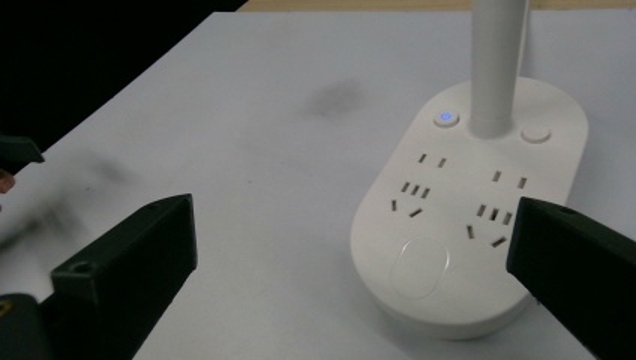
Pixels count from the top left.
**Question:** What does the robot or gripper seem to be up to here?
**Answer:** It seems to be approaching a white desk unit with power sockets and buttons, perhaps to press a button or use a socket.

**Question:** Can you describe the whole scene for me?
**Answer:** A white, rounded power strip base with an upright post stands on a pale, smudged tabletop, with several socket slots and two round buttons on top, one of them glowing blue. Dark gripper fingers reach in from the lower left and right, and another dark object pokes in at the left edge. The upper left corner beyond the table is black.

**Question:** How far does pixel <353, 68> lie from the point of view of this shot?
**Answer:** Pixel <353, 68> sits about 343 mm away.

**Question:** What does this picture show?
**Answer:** It shows a gripper's dark fingers near a white socket unit with a post and a blue-lit button, sitting on a light-coloured table.

